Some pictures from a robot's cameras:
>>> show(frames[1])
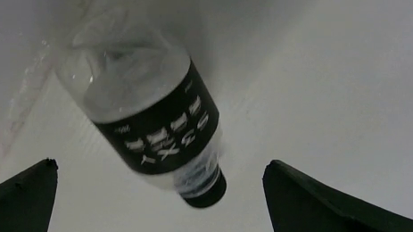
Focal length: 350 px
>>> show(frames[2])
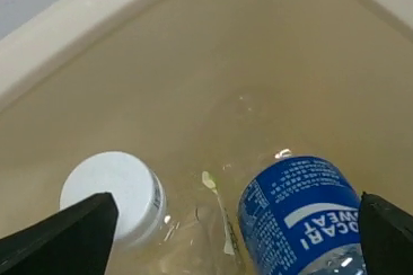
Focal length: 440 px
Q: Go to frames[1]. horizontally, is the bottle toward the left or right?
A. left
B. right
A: A. left
